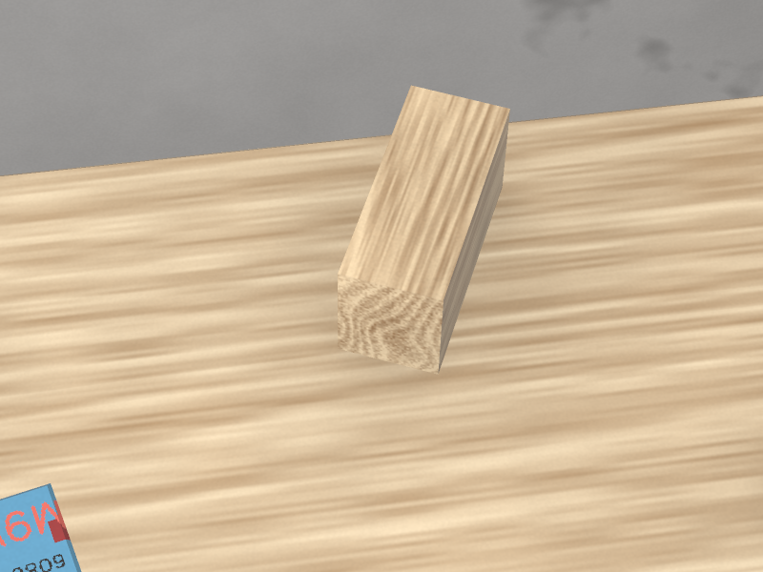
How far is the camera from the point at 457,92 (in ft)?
1.94

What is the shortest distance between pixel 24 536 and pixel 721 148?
0.22 meters

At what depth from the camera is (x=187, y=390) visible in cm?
47.6

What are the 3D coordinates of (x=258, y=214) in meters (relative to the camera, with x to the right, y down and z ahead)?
(-0.029, -0.017, 0.505)

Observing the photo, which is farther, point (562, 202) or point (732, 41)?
point (732, 41)

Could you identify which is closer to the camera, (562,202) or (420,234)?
(420,234)

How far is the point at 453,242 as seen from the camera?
1.527ft

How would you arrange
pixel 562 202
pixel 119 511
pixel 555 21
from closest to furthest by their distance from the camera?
pixel 119 511
pixel 562 202
pixel 555 21

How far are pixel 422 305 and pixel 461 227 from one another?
0.02 meters

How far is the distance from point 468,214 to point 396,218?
1.6 centimetres

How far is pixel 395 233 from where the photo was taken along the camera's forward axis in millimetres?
467

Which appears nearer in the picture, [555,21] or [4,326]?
[4,326]

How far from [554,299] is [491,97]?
0.385ft

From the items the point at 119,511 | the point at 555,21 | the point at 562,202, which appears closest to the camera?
the point at 119,511

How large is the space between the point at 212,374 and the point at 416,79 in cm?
13.9

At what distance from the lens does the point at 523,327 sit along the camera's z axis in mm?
487

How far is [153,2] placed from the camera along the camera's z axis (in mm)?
545

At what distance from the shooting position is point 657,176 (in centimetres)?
51.4

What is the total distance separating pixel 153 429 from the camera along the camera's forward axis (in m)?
0.47

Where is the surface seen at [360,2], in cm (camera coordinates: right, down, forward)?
(-0.6, -7.4, 55.6)

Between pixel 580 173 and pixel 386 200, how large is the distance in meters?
0.06

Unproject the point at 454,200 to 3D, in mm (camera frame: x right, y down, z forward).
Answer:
(16, -19, 472)

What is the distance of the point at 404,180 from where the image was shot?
18.72 inches
